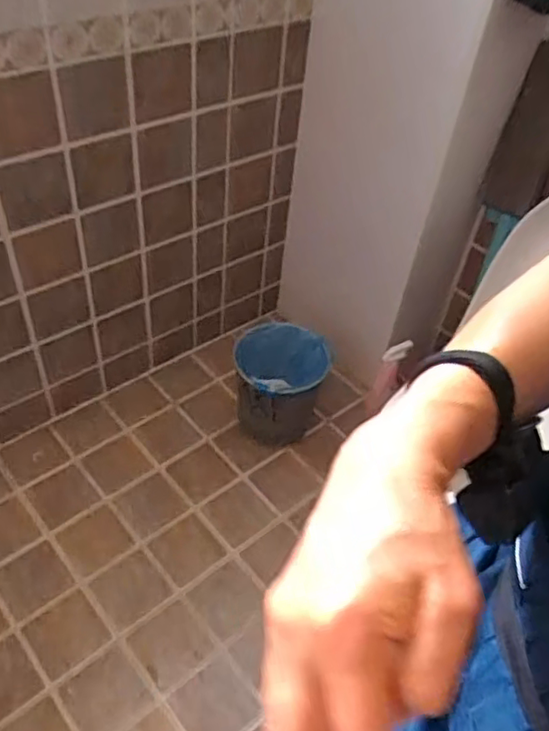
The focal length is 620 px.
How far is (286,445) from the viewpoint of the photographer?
61.79 inches

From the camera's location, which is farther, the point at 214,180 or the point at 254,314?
the point at 254,314

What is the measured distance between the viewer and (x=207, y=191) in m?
1.493

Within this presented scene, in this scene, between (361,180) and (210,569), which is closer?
(210,569)

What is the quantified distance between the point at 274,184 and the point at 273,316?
1.449ft

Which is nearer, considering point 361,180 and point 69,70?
point 69,70

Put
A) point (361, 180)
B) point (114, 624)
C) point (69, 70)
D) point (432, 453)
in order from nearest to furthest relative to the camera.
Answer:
point (432, 453) < point (69, 70) < point (114, 624) < point (361, 180)

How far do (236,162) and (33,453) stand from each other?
2.812ft

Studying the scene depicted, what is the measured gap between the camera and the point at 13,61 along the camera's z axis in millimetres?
1064

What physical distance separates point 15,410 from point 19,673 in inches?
22.45

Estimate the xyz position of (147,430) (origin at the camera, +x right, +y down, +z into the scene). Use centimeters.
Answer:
(-31.4, 16.1, 153.8)

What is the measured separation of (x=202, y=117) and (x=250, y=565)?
966mm

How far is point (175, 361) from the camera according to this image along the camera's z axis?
173.2cm

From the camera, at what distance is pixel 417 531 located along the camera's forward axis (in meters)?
0.237

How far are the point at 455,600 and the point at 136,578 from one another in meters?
1.206

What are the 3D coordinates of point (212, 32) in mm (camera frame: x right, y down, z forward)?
(-122, -659, 1243)

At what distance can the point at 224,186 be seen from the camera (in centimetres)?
151.4

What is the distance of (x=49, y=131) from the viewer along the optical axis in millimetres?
1287

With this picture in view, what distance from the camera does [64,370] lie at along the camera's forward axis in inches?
58.99

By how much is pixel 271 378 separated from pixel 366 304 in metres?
0.654

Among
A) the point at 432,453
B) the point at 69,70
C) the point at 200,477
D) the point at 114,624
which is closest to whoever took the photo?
the point at 432,453

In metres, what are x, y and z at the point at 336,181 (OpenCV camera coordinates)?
(0.163, -0.484, 1.648)

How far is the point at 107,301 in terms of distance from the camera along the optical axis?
146.8 centimetres
